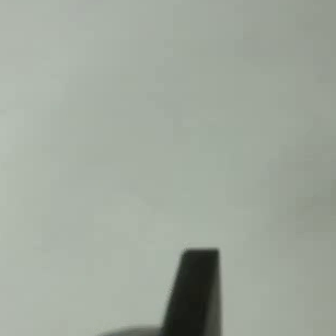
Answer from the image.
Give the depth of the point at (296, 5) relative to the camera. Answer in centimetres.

30.0cm

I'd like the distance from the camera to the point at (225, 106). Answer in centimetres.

32.9cm

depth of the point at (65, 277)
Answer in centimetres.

38.9cm

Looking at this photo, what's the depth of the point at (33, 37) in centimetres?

30.7cm

